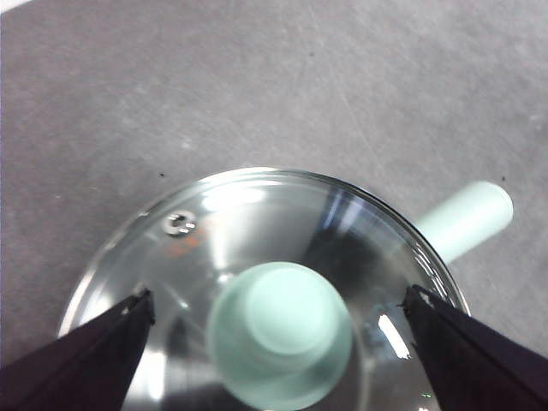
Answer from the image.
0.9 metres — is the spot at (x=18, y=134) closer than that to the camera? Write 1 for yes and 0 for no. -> 1
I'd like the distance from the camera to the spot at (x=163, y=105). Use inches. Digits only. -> 15.3
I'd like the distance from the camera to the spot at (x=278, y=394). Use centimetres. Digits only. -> 12.3
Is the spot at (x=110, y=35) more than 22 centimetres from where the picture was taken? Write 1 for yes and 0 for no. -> 1
